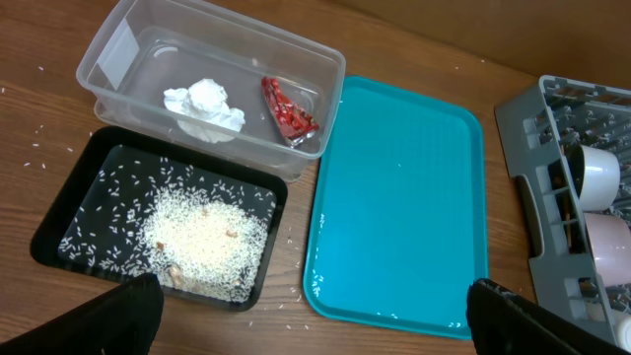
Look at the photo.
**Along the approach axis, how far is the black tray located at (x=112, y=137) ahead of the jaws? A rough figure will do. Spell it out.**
thirty-five centimetres

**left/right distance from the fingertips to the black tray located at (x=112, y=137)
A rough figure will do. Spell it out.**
twenty-eight centimetres left

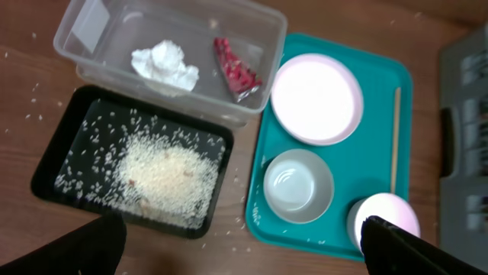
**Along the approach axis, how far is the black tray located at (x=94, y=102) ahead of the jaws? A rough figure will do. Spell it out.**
thirty-four centimetres

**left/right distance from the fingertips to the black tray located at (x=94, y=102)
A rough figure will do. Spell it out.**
twenty-six centimetres left

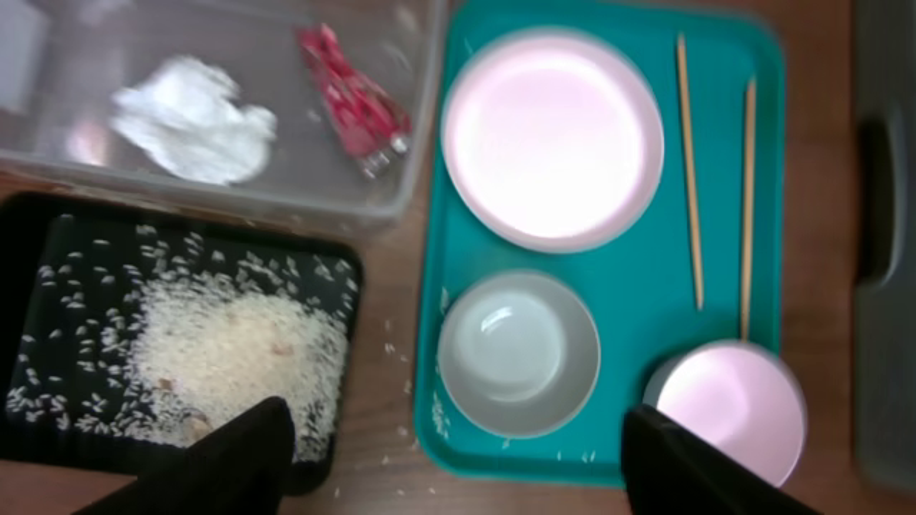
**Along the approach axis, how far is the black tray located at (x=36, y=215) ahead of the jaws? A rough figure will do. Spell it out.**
twenty-six centimetres

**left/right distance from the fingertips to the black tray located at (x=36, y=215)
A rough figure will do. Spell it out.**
thirty-two centimetres left

